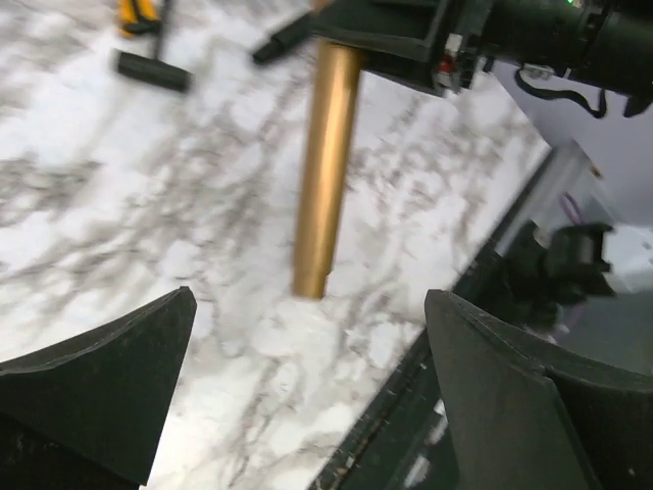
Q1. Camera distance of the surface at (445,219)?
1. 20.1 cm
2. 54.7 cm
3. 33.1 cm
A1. 2.

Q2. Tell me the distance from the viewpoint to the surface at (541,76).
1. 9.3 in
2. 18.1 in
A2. 1.

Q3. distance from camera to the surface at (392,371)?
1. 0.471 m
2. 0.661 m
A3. 1.

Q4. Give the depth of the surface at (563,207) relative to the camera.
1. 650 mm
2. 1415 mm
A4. 1.

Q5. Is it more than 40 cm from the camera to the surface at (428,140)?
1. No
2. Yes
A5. 2.

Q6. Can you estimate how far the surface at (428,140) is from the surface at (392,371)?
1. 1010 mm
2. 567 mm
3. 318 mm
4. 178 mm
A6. 3.

